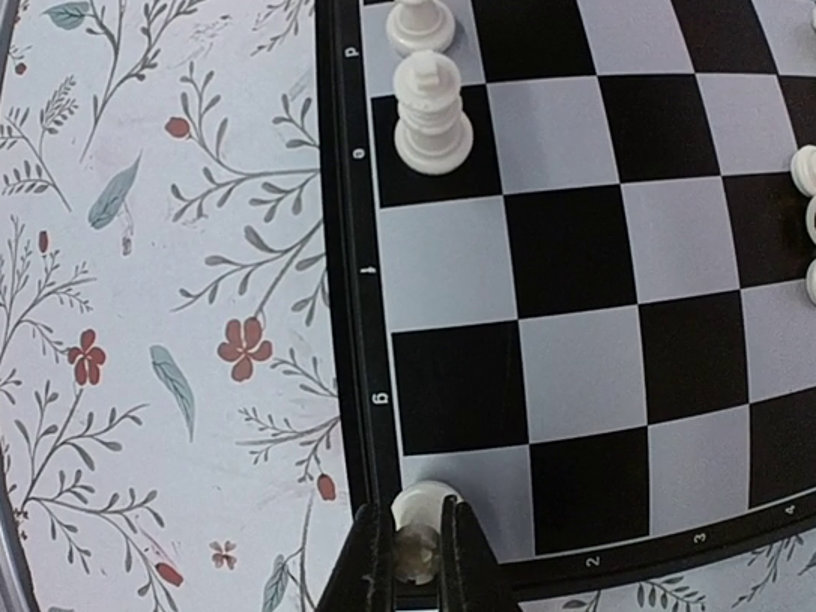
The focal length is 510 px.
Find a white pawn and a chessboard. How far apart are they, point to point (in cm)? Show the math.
White pawn: at (432, 133), depth ≈ 10.6 cm
Chessboard: at (582, 339), depth ≈ 12.2 cm
Difference across the image ≈ 6.0 cm
Depth difference = 12.2 - 10.6 = 1.6 cm
Distance = √(difference across the image² + depth difference²) = √(6.0² + 1.6²) = 6.2 cm
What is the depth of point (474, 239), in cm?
12.7
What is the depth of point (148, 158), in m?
0.158
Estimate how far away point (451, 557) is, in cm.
7.0
